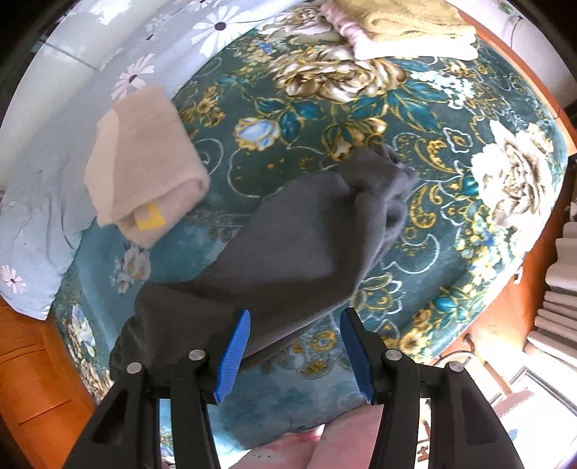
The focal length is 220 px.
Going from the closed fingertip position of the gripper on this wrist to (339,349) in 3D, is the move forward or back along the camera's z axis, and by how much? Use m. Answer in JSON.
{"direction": "forward", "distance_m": 0.174}

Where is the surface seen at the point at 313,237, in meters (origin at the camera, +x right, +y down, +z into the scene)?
(0.022, -0.015, 0.273)

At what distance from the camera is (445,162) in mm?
277

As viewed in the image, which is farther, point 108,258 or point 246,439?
point 108,258

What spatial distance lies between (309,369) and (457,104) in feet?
1.76

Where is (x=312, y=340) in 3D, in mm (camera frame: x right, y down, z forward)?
(25, 134, 311)

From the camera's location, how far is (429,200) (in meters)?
0.28

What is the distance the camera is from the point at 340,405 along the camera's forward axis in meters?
0.30

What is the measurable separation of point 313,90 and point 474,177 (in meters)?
0.31

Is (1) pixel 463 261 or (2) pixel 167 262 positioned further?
(2) pixel 167 262

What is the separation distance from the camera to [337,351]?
30.4 cm

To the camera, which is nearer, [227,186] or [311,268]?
[311,268]

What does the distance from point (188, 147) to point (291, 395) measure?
453 mm

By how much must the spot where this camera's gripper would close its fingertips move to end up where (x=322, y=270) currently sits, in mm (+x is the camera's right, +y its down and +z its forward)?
(31, -12, 137)

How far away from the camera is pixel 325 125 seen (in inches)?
12.29

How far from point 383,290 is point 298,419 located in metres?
0.27

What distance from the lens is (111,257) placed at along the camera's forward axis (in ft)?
1.35

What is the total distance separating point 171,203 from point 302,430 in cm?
45.1

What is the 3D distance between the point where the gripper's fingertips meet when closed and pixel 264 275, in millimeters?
154

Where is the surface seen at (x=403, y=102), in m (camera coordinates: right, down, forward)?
(0.184, -0.251, 0.287)

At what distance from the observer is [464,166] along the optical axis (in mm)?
270

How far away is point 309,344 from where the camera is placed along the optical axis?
0.31 m

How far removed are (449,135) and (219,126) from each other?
408 millimetres

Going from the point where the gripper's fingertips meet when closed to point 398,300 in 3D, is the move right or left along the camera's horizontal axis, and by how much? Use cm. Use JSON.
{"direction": "right", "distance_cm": 14.6}

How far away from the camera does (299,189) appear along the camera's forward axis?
0.936 feet
